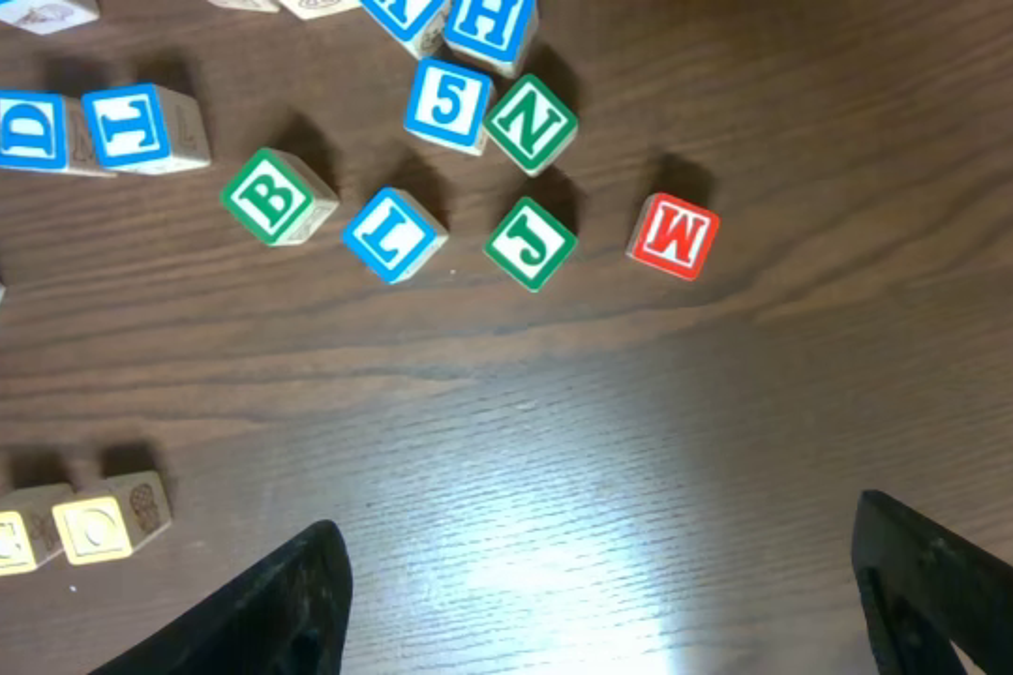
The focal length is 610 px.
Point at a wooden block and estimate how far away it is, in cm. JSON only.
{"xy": [113, 518], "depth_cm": 27.5}
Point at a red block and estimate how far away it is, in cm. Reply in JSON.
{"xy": [676, 227], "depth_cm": 26.0}
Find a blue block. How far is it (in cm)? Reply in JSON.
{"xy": [396, 235], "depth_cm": 25.8}
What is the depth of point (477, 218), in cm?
28.7
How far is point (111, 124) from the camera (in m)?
0.247
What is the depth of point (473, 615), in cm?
32.2
